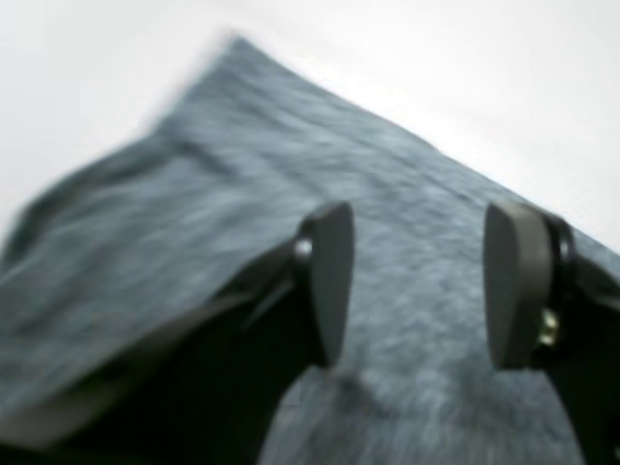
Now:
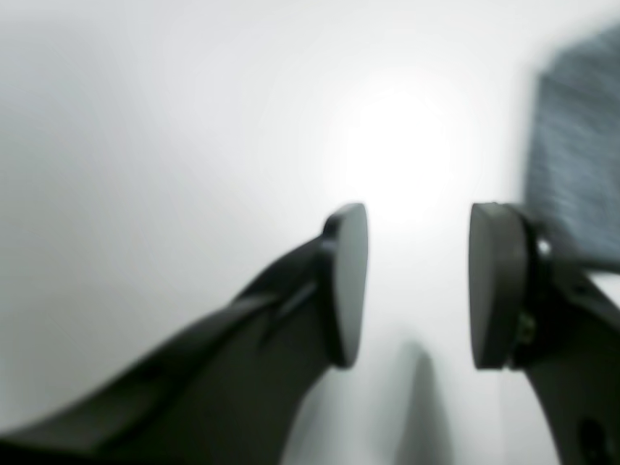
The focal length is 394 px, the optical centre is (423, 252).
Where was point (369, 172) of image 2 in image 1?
hidden
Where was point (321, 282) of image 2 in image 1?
on the gripper
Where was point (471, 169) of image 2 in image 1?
hidden
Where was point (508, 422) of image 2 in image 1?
out of view
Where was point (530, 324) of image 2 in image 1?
on the gripper
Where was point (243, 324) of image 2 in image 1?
on the gripper
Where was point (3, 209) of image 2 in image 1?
out of view
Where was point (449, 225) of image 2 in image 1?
hidden
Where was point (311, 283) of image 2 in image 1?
on the gripper
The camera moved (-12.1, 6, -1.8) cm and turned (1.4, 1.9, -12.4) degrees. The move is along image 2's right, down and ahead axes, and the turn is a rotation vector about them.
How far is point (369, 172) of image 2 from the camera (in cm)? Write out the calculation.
In image 1: hidden, so can't triangulate
Estimated depth ≈ 18.4 cm
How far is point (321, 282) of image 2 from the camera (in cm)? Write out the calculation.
In image 1: it moves with the camera, so can't triangulate
Estimated depth ≈ 8.6 cm
